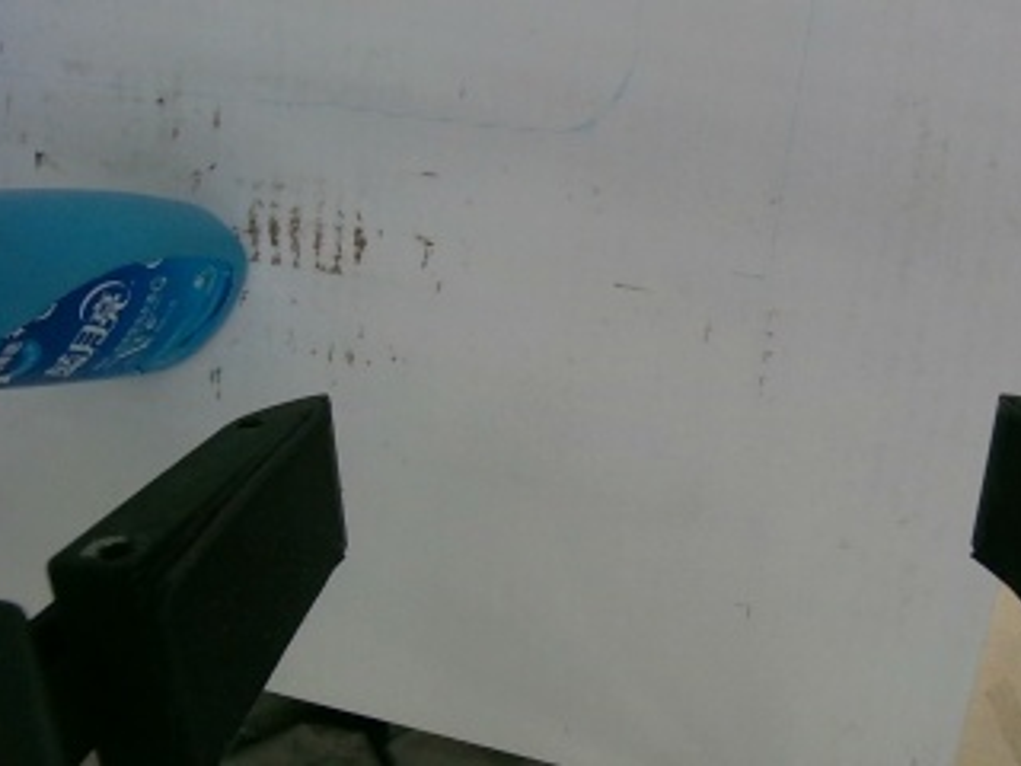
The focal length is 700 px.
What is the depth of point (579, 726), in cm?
34.0
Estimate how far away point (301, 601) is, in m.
0.085
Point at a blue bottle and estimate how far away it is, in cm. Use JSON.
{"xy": [78, 282], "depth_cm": 25.1}
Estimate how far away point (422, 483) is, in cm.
33.8
